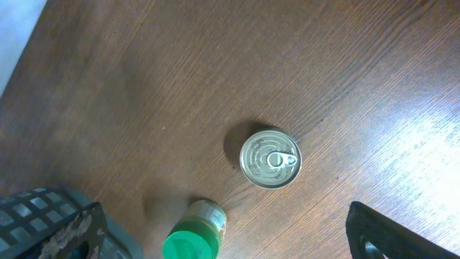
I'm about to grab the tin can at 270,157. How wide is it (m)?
0.074

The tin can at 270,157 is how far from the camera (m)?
0.290

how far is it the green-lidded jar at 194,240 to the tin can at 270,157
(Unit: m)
0.135

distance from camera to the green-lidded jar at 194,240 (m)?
0.274

